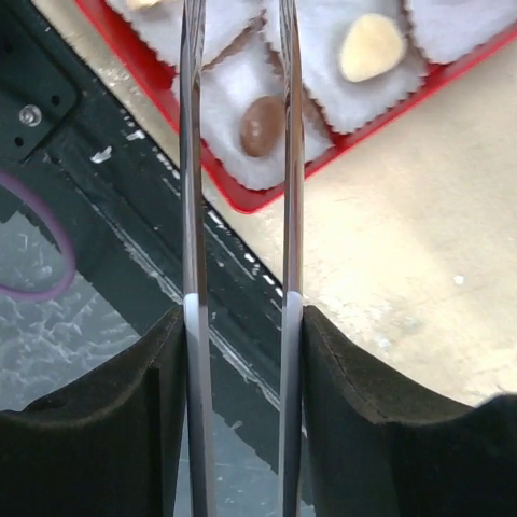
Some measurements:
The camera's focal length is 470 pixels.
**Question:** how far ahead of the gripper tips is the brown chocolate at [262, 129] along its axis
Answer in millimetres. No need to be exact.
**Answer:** Roughly 148 millimeters.

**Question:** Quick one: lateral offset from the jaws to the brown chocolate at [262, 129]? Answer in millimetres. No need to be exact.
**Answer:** 9 millimeters right.

